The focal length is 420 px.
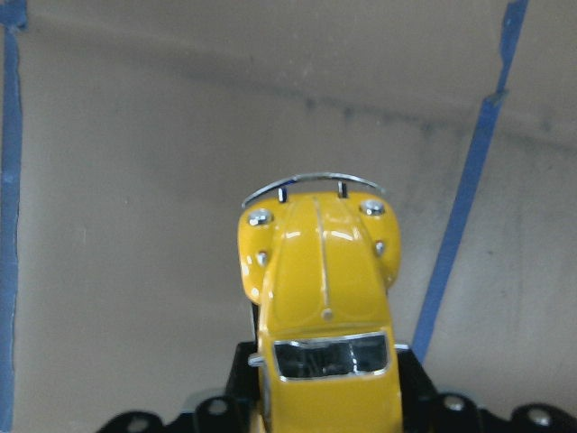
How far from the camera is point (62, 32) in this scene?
0.20 meters

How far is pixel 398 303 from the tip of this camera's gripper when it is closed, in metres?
0.09

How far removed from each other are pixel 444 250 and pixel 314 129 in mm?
99

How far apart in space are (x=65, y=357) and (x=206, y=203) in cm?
12.5

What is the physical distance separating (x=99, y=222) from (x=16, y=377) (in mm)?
110

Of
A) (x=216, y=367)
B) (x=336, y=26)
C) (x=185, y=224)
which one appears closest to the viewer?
(x=336, y=26)

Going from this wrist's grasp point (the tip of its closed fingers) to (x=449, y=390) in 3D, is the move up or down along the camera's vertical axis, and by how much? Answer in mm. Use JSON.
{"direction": "down", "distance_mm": 48}

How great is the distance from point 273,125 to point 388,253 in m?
0.11

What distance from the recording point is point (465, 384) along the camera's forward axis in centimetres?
25.4

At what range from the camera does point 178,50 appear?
0.20 metres

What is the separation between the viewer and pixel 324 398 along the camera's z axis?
113mm

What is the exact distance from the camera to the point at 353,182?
221 millimetres

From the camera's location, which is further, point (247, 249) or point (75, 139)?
point (75, 139)

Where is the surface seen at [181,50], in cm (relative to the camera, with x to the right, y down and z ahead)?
(-5.5, -8.0, 20.2)

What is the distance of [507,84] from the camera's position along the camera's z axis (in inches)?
8.32

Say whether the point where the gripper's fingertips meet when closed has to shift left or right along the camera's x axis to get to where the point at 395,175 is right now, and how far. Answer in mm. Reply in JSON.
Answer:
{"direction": "right", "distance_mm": 43}

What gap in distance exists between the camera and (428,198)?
0.23 metres

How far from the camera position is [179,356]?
24.3 cm

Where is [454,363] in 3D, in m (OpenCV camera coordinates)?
(0.097, 0.090, 0.250)

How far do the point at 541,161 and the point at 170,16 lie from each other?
0.20m

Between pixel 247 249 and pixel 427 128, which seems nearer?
pixel 247 249

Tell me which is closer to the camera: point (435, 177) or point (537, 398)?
point (435, 177)

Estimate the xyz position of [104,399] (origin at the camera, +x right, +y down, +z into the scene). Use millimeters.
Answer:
(-113, 111, 248)

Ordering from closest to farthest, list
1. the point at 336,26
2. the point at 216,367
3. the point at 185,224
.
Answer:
the point at 336,26 < the point at 185,224 < the point at 216,367

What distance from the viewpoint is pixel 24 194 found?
217 mm

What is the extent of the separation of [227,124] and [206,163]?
0.90 inches

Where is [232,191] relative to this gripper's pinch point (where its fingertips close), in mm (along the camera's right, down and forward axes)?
(-43, -72, 61)
